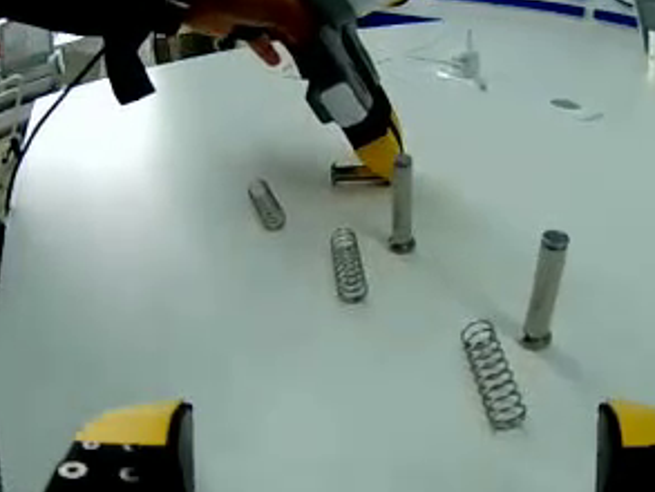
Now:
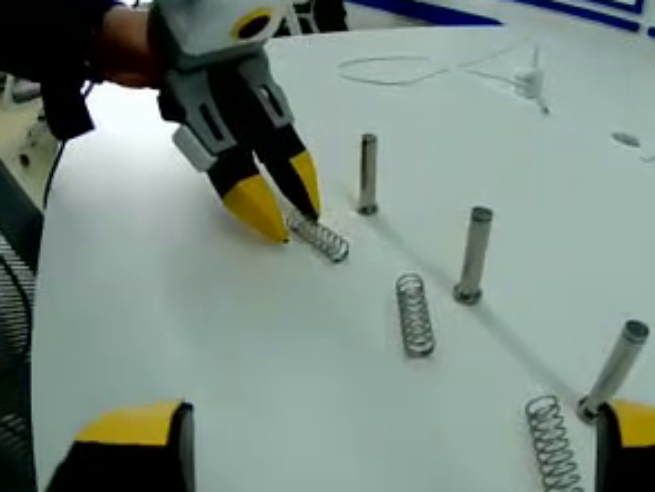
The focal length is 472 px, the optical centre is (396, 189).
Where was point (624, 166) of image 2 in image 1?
[565, 128]
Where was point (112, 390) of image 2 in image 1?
[68, 360]
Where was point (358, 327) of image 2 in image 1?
[297, 283]
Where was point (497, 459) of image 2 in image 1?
[437, 389]
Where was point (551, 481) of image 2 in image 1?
[494, 406]
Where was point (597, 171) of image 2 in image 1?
[535, 132]
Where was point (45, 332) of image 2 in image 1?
[8, 319]
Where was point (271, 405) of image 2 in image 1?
[214, 358]
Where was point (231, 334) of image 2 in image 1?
[177, 300]
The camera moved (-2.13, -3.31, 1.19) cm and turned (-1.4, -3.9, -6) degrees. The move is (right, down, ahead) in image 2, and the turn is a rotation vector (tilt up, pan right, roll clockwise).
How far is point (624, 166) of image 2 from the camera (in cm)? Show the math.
Match in image 1: (565, 128)
Lens distortion: too large to triangulate
Depth ≈ 45.3 cm
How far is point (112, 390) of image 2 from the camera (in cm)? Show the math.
Match in image 1: (68, 360)
Lens distortion: too large to triangulate
Depth ≈ 18.3 cm
